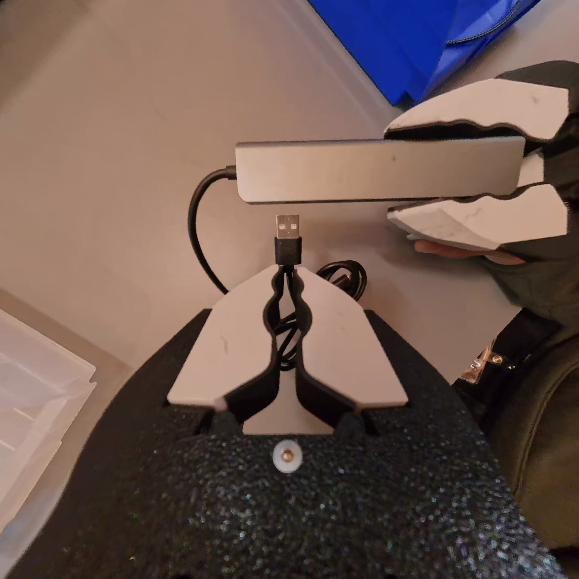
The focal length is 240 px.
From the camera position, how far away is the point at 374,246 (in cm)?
24.3

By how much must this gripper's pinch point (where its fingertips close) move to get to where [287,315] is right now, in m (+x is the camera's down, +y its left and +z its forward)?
(0.036, 0.002, 0.099)

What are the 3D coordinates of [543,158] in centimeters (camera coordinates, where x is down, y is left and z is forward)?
(-7.5, -14.5, 13.8)

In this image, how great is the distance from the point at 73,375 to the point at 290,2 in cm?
39.9

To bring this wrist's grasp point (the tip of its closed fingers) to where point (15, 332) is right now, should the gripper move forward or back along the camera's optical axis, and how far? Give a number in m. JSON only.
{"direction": "forward", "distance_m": 0.076}

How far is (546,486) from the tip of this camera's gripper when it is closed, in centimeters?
27.2

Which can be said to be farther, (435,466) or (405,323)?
(405,323)

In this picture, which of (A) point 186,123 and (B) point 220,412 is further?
(A) point 186,123

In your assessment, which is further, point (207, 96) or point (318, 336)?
point (207, 96)

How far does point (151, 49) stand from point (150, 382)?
1.040 feet

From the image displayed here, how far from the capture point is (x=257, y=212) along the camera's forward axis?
23.9 cm

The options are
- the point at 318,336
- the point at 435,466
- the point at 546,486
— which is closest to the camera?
the point at 435,466

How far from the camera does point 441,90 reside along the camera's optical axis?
239 mm

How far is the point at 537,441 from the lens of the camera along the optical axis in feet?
0.688

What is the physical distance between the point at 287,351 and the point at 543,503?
0.770 ft

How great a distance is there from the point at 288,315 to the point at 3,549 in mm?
362

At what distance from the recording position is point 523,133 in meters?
0.118

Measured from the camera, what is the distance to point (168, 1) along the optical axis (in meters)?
0.231

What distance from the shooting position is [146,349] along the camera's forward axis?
0.239 metres

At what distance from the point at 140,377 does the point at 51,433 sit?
216 millimetres

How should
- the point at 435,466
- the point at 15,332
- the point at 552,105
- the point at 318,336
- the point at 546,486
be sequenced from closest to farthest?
the point at 435,466, the point at 318,336, the point at 552,105, the point at 546,486, the point at 15,332

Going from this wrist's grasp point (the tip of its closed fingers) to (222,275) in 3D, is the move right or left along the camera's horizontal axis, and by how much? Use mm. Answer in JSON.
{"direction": "left", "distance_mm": 65}

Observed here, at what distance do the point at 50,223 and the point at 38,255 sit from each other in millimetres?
33

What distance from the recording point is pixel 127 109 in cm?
23.3

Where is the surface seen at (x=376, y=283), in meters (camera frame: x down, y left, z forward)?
(-0.006, -0.087, 0.244)

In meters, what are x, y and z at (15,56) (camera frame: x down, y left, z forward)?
(-0.218, 0.257, 0.228)

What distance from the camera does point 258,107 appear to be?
236 millimetres
